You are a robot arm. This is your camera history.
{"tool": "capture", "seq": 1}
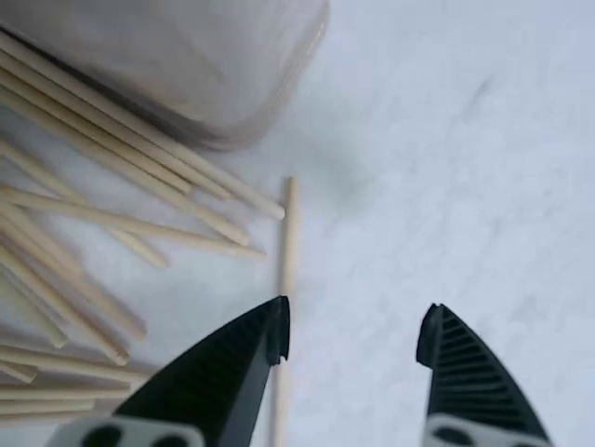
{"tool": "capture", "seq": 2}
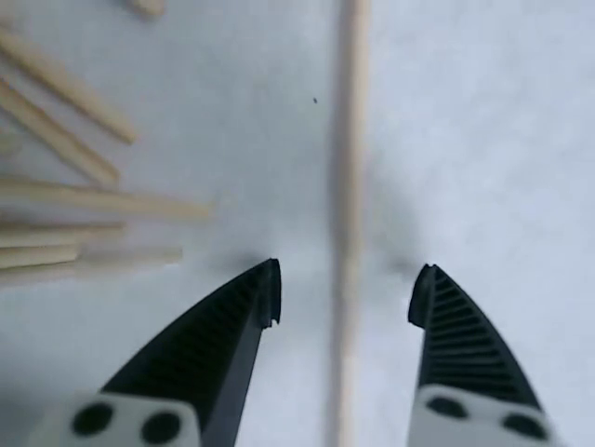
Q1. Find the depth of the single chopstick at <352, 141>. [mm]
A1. approximately 121mm

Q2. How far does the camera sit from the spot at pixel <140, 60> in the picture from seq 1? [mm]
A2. approximately 124mm

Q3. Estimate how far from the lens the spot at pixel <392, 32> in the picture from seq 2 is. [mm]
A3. approximately 112mm

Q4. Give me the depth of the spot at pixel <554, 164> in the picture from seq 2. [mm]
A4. approximately 127mm

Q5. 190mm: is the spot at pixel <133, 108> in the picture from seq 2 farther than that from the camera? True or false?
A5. false

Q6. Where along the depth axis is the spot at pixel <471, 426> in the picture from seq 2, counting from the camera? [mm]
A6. approximately 72mm

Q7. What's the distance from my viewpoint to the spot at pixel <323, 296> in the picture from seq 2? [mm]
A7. approximately 137mm

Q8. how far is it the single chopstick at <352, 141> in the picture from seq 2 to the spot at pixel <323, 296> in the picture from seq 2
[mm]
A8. approximately 51mm

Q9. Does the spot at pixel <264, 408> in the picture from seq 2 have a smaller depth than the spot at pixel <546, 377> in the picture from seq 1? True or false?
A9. true

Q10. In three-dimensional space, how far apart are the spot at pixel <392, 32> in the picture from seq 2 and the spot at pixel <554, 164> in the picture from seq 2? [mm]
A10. approximately 63mm

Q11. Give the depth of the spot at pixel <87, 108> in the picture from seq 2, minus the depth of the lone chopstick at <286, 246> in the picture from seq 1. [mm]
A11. -37mm

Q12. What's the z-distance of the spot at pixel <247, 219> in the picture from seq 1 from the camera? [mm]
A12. approximately 145mm

